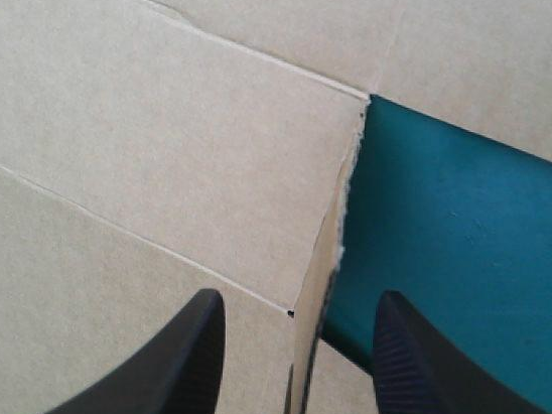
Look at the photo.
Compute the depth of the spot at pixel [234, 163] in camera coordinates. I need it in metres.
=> 0.201
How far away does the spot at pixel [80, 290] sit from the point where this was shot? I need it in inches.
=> 11.0
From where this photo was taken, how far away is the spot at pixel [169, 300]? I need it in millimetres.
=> 252
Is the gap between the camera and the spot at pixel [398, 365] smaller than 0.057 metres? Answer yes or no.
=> no
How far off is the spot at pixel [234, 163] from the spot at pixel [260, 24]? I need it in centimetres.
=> 5.5
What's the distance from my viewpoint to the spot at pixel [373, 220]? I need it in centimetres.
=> 18.4
